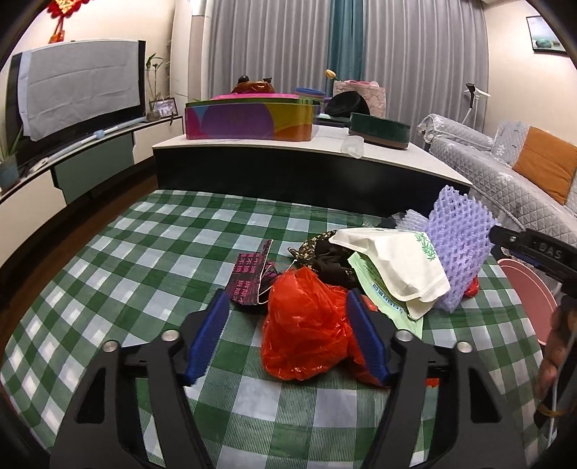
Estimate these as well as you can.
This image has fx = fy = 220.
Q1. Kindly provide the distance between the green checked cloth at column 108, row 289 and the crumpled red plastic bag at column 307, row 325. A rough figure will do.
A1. My estimate is 24 centimetres.

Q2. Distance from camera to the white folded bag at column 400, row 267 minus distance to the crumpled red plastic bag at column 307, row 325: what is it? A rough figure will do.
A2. It's 6 centimetres deeper.

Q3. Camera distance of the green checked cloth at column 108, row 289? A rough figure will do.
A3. Roughly 19 centimetres.

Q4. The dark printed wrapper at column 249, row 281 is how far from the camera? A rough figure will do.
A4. Somewhere near 20 centimetres.

